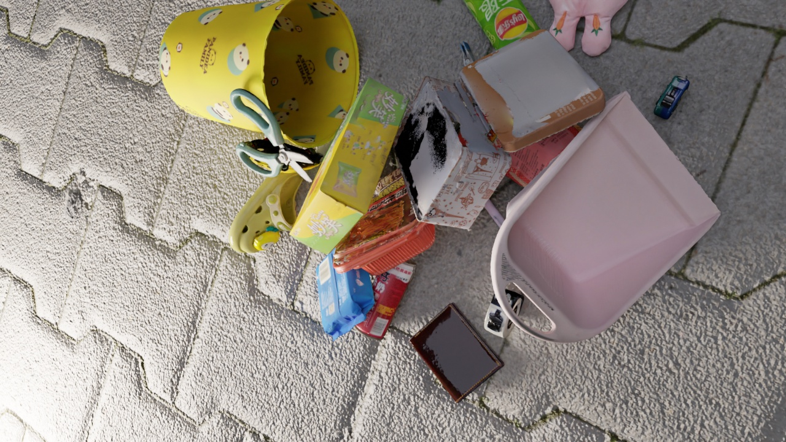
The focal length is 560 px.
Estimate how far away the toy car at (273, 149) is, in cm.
90.6
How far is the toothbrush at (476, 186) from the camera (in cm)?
85.5
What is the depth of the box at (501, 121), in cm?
73.5
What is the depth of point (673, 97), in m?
0.73
